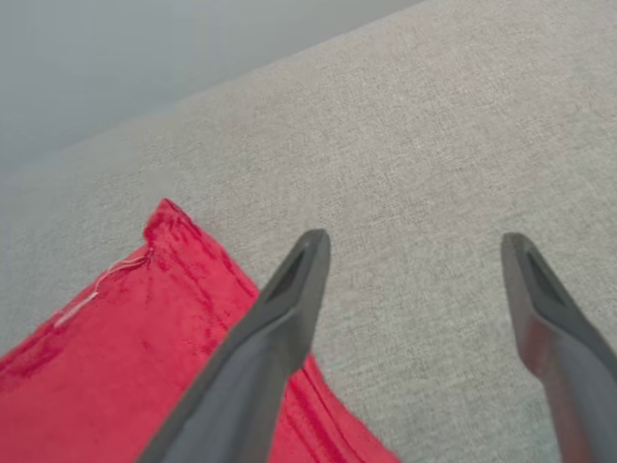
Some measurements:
Q: Estimate depth: the spot at x=231, y=6. Use centimeters. Return JSON.
A: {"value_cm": 57.3}
Q: What's the distance to the spot at x=39, y=66 from the camera position in centimeters? Return JSON.
A: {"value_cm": 63.5}
Q: How much deeper does the spot at x=132, y=23 sit in the image than the spot at x=586, y=67 in centimeters? Return JSON.
A: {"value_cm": 35.5}
Q: hey which is further back, the spot at x=517, y=1 or the spot at x=483, y=303
Return JSON.
A: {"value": "spot at x=517, y=1"}
Q: What distance is the spot at x=326, y=122 from the camera at in centimeters? Return JSON.
A: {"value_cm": 29.6}
